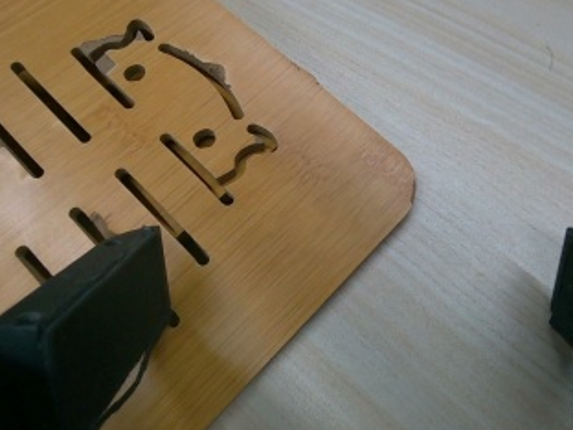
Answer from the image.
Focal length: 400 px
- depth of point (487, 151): 11 centimetres.
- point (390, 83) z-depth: 13 centimetres.
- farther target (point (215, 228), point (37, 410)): Point (215, 228).
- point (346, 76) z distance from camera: 13 centimetres.
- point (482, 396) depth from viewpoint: 9 centimetres.
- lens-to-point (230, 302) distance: 10 centimetres.
